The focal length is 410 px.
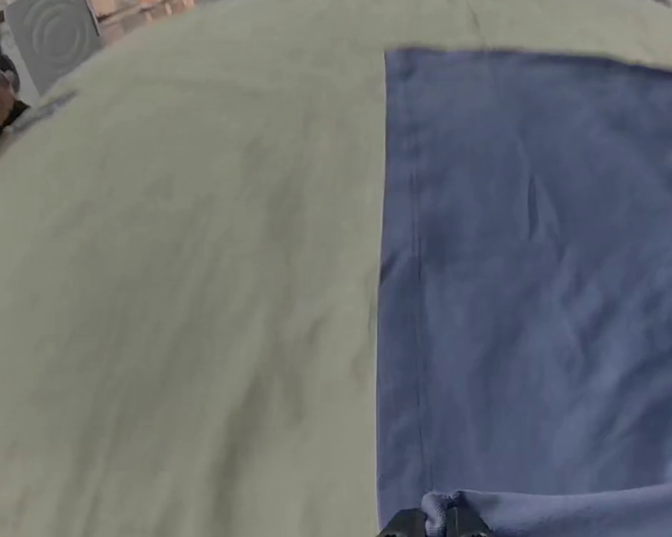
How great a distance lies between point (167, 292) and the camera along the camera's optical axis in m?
0.220

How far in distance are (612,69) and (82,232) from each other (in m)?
0.517

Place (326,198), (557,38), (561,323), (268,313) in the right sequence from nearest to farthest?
(561,323) < (268,313) < (326,198) < (557,38)

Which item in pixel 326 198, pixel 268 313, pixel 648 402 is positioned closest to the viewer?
pixel 648 402

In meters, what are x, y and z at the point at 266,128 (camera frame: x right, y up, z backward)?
(-0.059, 0.112, -0.319)

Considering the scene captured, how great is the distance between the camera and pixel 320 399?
161 mm

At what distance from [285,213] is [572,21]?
1.786ft

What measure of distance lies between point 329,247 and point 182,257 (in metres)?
0.090

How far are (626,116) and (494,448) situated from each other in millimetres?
302

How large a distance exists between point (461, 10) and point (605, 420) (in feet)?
1.930

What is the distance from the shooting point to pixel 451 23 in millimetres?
459

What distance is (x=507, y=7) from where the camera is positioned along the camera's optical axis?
0.518 metres

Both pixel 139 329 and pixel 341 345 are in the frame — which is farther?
pixel 139 329

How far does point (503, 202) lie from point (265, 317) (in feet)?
0.467

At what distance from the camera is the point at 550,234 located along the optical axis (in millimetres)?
194

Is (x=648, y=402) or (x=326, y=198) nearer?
(x=648, y=402)

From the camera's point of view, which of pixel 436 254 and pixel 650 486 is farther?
pixel 436 254

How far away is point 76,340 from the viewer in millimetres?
215

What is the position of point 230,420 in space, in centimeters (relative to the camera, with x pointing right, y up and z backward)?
(-4.7, -6.2, -16.3)

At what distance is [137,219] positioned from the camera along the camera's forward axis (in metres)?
0.276

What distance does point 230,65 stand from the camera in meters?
0.459

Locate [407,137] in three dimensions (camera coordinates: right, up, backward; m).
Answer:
(0.046, 0.092, -0.273)

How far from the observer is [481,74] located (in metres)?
0.335
